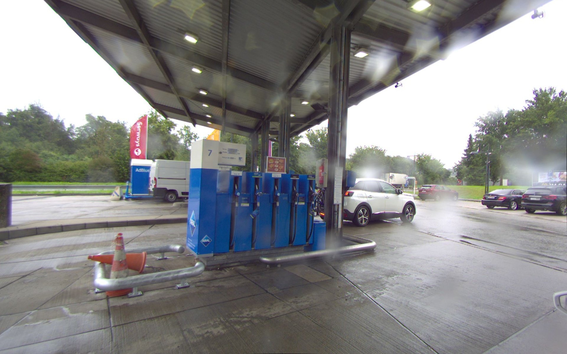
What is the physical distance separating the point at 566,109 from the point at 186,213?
56385mm

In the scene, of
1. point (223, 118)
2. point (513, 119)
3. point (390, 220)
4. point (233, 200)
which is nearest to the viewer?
point (233, 200)

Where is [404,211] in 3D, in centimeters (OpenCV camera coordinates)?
(454, 121, 1115)

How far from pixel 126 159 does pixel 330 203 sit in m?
39.6

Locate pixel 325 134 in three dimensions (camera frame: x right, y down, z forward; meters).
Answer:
(0.88, -0.96, 6.41)

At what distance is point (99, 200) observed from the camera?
53.4 feet

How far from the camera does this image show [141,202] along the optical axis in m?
15.5

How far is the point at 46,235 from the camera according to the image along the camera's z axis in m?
6.88

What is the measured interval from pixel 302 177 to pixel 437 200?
24135 millimetres

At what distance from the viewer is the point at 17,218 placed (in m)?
8.55

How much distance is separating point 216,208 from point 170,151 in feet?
134

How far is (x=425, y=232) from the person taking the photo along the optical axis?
836 cm

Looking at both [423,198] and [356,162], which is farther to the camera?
[356,162]

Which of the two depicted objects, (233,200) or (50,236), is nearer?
(233,200)

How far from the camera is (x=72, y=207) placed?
12482 mm

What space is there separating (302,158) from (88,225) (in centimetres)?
5356

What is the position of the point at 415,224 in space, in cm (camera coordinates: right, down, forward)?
(441, 150, 989)

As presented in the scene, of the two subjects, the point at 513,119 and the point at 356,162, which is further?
the point at 356,162

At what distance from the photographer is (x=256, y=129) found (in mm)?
23262

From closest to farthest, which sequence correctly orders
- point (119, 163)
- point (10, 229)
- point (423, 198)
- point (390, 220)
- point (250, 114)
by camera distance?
point (10, 229)
point (390, 220)
point (250, 114)
point (423, 198)
point (119, 163)

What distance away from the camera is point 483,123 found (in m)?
52.1

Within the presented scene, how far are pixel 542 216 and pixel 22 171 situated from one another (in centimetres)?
4755

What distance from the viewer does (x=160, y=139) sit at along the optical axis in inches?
1628
